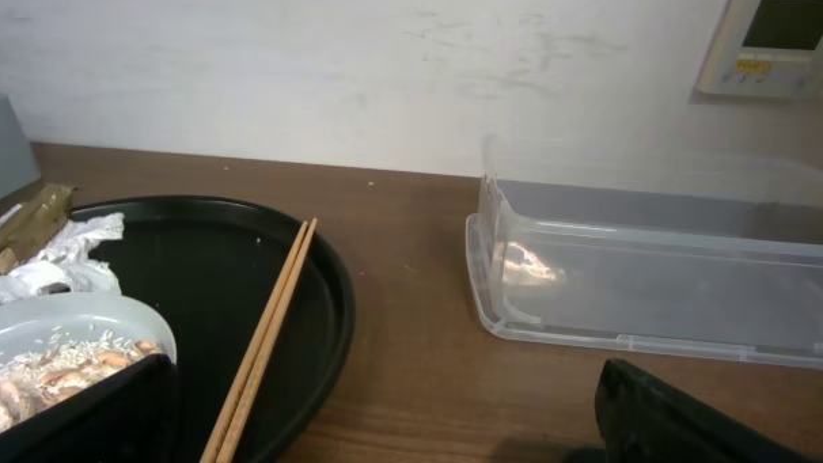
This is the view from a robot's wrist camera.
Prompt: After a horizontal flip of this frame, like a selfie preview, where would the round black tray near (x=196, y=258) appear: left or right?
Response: right

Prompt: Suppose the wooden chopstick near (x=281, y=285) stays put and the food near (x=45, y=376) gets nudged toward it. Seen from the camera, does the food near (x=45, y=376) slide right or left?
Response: right

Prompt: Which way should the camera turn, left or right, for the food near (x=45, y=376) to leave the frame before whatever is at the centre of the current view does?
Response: right

